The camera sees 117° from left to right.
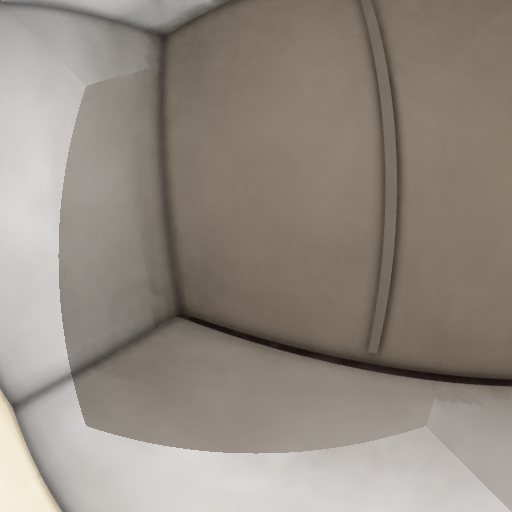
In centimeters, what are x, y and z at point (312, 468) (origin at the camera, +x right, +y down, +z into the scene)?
(6.5, 24.3, 21.1)

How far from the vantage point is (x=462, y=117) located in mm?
217

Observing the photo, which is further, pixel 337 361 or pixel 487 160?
pixel 337 361

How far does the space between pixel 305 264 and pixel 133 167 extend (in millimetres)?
380

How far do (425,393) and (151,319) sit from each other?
1.824ft

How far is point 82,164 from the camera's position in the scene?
1.138 feet

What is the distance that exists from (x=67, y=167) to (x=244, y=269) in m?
0.373

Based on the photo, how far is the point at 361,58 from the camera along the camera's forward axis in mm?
261

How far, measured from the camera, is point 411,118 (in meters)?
0.257

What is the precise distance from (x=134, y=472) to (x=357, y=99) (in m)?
0.566

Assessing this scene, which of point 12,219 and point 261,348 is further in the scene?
point 261,348

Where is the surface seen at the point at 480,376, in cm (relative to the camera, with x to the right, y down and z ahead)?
(38.5, 20.7, 27.2)

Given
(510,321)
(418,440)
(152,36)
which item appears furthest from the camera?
(152,36)

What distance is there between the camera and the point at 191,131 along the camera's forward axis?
445 millimetres

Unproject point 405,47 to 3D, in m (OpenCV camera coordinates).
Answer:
(0.210, -0.293, 0.222)

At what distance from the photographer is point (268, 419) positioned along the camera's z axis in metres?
0.292

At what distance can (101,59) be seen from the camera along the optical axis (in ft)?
1.029

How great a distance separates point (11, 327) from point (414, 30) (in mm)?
756

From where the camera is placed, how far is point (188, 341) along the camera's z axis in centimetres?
48.4

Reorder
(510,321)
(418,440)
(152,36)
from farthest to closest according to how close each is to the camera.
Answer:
(152,36) > (510,321) > (418,440)

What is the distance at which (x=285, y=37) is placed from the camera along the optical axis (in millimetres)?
301

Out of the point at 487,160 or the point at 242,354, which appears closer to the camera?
the point at 487,160

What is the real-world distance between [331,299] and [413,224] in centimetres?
17.5
